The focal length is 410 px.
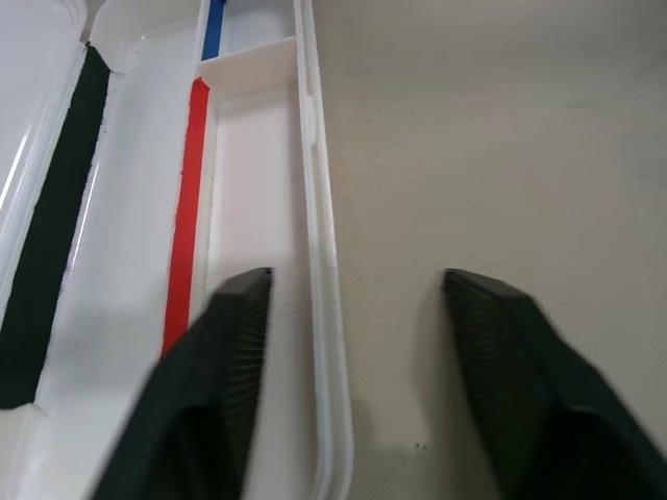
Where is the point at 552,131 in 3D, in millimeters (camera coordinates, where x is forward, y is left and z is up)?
(113, -62, 34)

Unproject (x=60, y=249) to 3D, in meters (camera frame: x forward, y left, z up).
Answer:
(0.121, 0.080, 0.001)

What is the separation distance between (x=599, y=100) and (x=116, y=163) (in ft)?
0.496

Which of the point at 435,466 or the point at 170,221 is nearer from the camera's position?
the point at 435,466

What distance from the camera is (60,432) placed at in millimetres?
101

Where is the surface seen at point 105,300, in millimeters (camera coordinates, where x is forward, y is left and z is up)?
(115, 64, -13)

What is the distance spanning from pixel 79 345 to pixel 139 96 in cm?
9.2

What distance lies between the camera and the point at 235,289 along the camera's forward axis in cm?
9.0

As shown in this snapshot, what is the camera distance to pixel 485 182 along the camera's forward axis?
0.360 ft

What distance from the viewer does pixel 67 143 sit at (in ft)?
0.428

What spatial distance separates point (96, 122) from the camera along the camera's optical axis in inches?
5.68

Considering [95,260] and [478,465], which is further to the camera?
[95,260]

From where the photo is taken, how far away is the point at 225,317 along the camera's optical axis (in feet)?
0.240

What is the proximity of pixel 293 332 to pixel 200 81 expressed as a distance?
0.299 feet

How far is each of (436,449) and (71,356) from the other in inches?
3.77

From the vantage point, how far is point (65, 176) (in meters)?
0.127

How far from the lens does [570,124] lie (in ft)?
0.371

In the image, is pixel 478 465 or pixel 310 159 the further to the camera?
pixel 310 159

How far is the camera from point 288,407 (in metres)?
0.091

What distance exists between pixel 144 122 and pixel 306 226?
0.253ft

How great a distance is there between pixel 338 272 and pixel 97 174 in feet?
0.305
